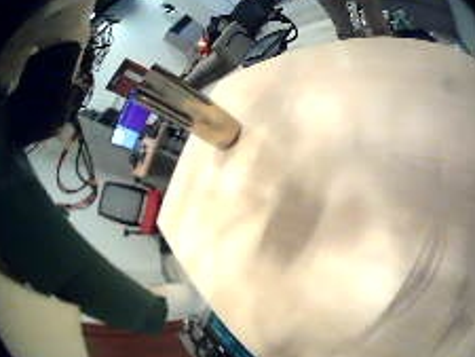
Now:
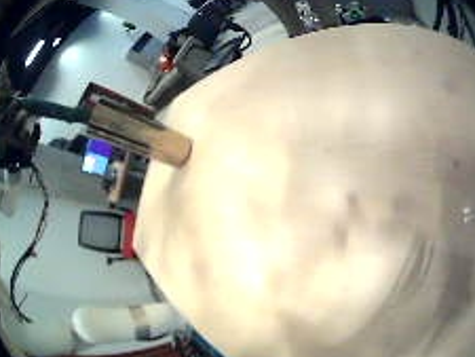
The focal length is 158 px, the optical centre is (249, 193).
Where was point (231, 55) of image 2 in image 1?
[277, 46]
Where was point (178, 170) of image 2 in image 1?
[221, 152]
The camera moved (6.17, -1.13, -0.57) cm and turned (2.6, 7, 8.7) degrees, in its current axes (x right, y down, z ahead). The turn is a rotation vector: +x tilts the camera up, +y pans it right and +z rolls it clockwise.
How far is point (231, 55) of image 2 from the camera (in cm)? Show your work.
In image 1: (277, 46)
Lens distortion: too large to triangulate
Depth by eye ~ 104.6 cm
